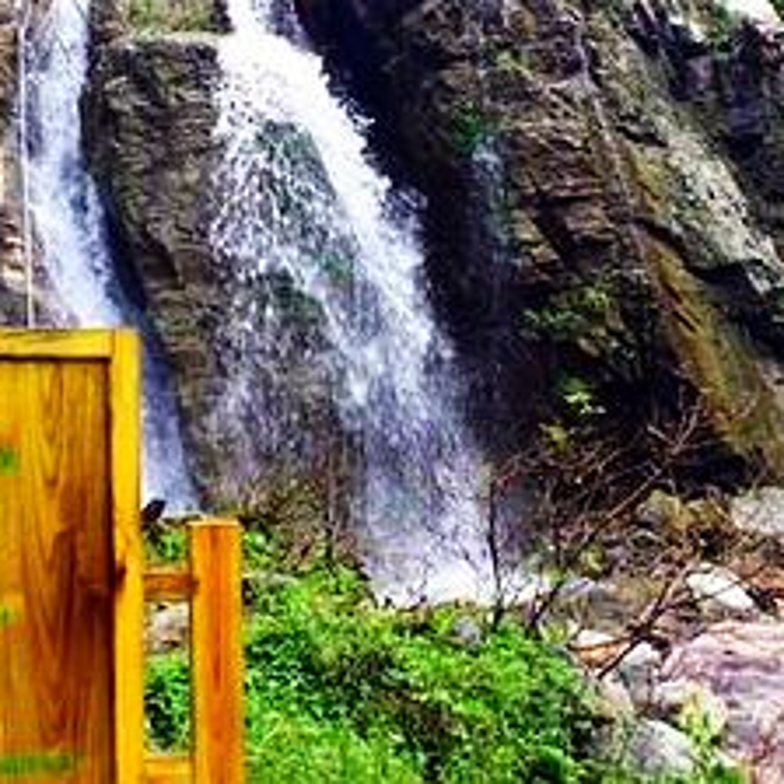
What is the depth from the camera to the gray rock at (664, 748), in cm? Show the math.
Opposite edges: (625, 748), (694, 748)
True size across the view ≈ 27.2 cm
Size in pixels = 694 − 625 = 69 px
Focal length ≈ 1440 px
Distance = focal length × true size / size in pixels = 1440 × 27.2 / 69 = 567.7 cm
